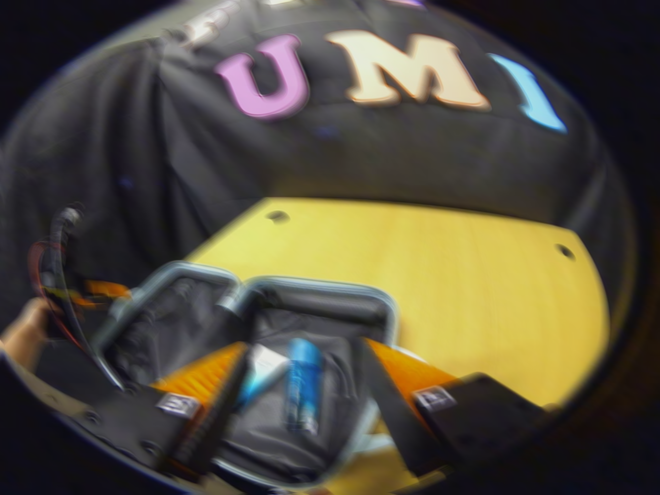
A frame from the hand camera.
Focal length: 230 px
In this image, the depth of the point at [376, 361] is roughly 11.5 cm.
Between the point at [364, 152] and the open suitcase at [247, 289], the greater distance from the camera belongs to the point at [364, 152].
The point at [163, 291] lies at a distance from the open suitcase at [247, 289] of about 22.9 cm.
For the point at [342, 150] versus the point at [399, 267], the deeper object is the point at [342, 150].
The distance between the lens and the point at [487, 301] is 32.2 cm.
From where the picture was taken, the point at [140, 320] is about 31.4 cm away.
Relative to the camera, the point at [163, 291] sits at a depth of 36.0 cm.
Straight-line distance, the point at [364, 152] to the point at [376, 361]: 58.1 cm.
